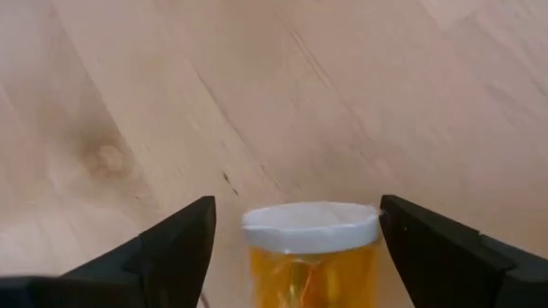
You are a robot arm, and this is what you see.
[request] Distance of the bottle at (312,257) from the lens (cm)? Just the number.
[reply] 9
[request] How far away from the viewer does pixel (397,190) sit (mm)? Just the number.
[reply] 120
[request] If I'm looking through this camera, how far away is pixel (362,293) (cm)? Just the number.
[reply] 10
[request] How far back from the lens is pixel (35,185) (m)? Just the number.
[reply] 0.15
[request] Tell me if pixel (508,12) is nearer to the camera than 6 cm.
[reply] No
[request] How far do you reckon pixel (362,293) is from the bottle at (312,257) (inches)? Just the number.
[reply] 1
